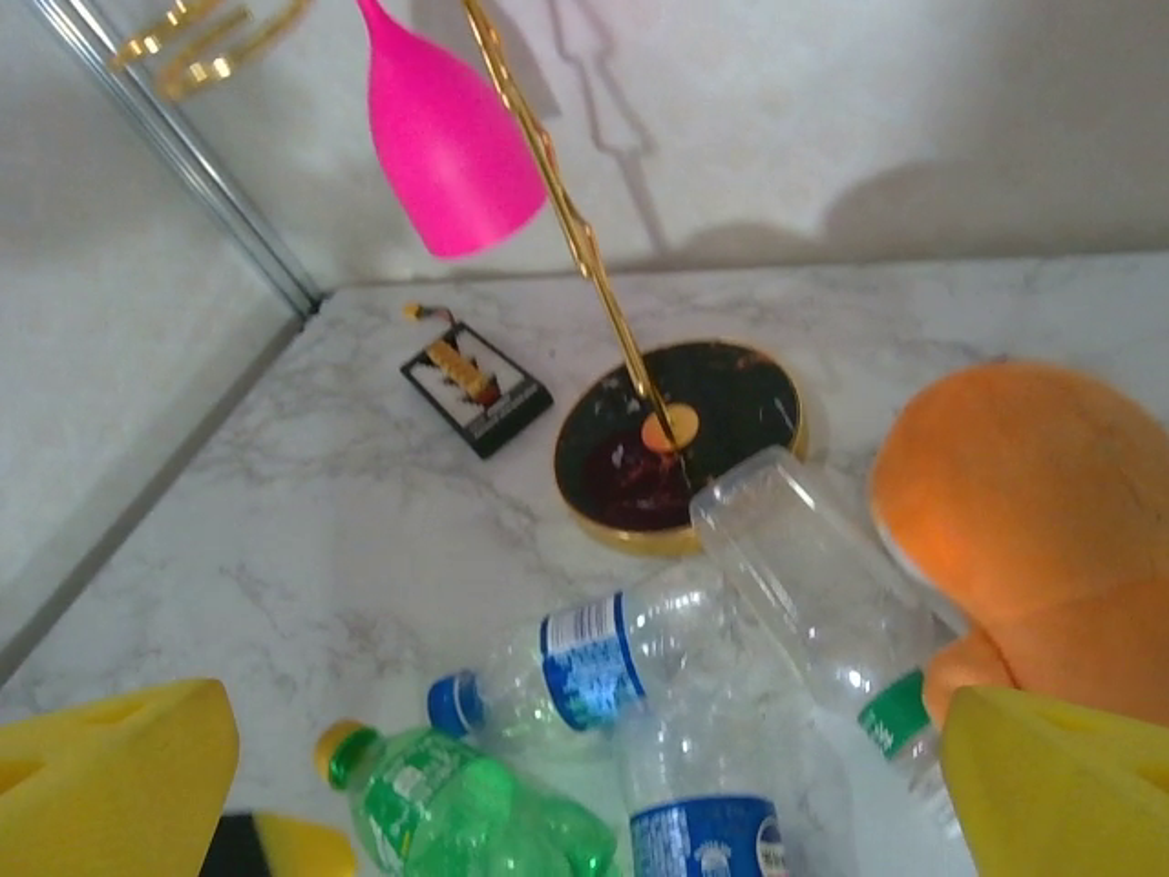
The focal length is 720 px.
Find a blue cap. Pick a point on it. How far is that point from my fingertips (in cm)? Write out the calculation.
Where the fingertips would meet: at (588, 722), depth ≈ 9.3 cm
Blue cap: at (452, 702), depth ≈ 34.2 cm
Ahead = object depth - fingertip depth = 34.2 - 9.3 = 24.9 cm
Right of the fingertips ≈ -6.4 cm
Down from the fingertips ≈ 8.7 cm
Straight-line distance = √(ahead² + right² + down²) = √(24.9² + (-6.4)² + 8.7²) = 27.1 cm
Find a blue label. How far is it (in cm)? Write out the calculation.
Pixel: (700, 835)
Opposite edges: (632, 836), (780, 836)
Size in pixels = 780 - 632 = 148 px
Physical size ≈ 5.3 cm
Depth = focal length × physical size / size in pixels = 720 × 5.3 / 148 = 25.8 cm
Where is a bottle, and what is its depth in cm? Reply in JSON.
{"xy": [435, 808], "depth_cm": 28.8}
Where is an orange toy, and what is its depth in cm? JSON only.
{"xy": [1020, 483], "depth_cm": 25.5}
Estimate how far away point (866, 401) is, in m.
0.412
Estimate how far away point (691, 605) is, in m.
0.313
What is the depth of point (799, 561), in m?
0.309
